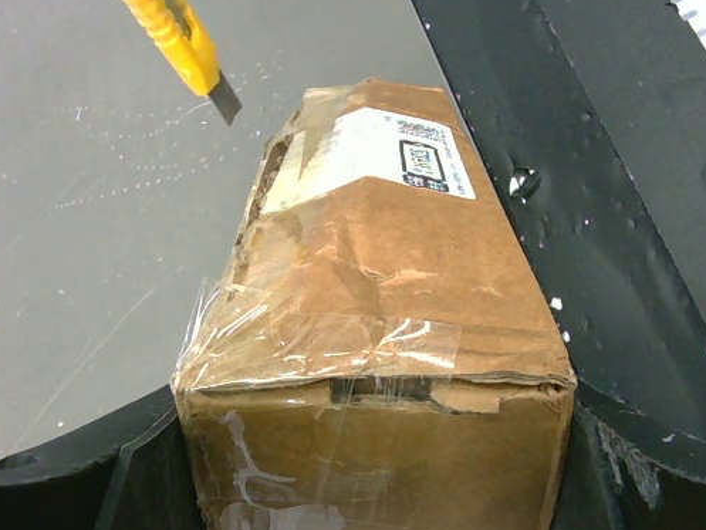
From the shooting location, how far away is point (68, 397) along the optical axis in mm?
469

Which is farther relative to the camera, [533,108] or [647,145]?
[533,108]

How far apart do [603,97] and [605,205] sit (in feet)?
0.183

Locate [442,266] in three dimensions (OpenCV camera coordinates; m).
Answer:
(0.019, 0.000, 0.116)

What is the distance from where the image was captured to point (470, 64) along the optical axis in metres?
0.322

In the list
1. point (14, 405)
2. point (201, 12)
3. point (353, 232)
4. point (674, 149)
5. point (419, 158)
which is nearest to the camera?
point (353, 232)

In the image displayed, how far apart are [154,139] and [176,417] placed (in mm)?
414

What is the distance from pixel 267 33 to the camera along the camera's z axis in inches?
16.25

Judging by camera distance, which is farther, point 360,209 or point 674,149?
point 674,149

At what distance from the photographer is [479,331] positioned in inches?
3.85

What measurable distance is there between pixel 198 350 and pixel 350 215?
4.9cm

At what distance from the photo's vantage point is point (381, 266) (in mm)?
113

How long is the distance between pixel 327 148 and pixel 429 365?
0.109 metres

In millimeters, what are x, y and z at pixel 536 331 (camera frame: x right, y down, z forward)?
(33, 12, 99)

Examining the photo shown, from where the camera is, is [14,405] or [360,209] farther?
[14,405]

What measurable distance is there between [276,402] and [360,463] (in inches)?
0.71

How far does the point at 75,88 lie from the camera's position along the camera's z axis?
1.744ft

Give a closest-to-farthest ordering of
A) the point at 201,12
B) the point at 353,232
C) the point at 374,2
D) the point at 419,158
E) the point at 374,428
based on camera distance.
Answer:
1. the point at 374,428
2. the point at 353,232
3. the point at 419,158
4. the point at 374,2
5. the point at 201,12

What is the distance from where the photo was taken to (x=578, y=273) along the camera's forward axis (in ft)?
0.896

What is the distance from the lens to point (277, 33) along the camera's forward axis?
1.338 feet

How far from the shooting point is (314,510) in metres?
0.097

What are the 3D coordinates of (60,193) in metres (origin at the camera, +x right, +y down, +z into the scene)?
(-0.267, -0.064, 0.519)
